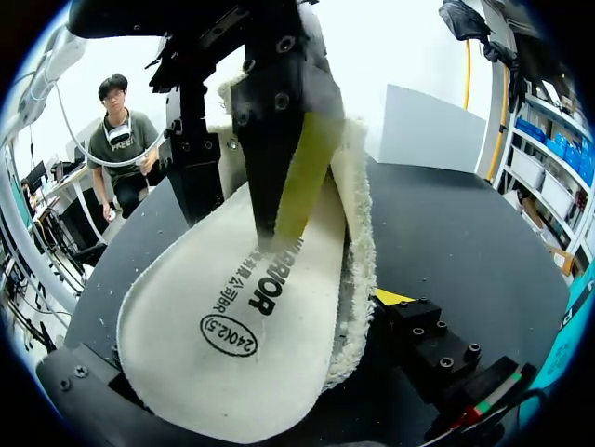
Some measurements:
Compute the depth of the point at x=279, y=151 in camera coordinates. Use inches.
2.1 inches.

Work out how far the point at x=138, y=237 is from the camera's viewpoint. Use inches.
6.5 inches.

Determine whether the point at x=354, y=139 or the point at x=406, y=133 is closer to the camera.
The point at x=354, y=139.

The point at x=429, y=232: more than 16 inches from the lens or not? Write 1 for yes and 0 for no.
0

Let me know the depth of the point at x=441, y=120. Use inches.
10.0 inches.

